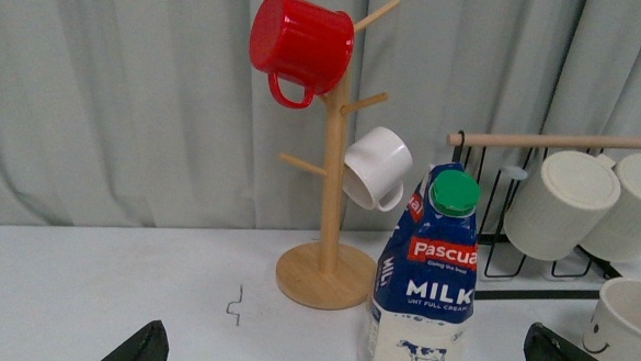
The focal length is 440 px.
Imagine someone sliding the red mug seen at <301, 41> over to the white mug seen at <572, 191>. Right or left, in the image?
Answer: right
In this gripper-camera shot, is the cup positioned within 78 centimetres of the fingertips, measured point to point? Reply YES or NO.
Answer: YES
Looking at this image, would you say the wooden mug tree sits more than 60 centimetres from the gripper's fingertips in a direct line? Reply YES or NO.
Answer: NO
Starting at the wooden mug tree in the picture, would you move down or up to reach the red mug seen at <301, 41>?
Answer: up
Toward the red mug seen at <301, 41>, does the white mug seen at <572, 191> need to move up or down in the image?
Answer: up
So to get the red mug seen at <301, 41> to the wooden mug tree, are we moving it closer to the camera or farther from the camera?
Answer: farther
